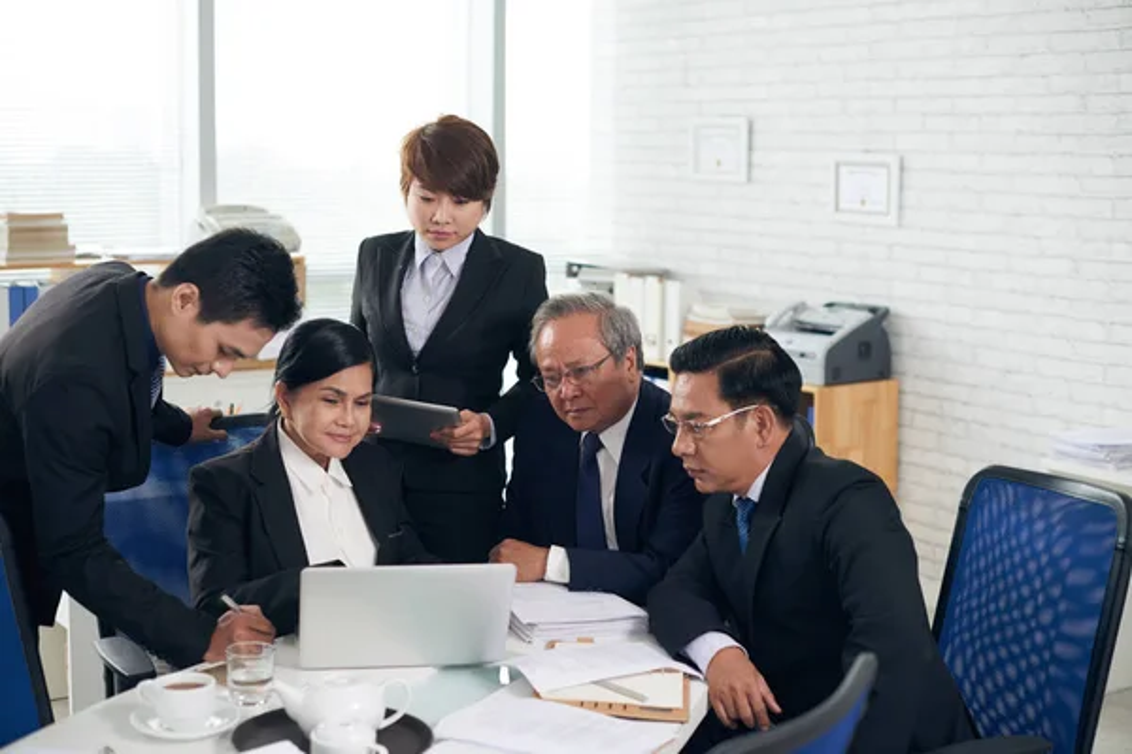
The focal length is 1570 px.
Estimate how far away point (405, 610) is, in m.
2.54
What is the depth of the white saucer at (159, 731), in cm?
229.9
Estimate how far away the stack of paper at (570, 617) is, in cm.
283.2
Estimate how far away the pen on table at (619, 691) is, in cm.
248.0
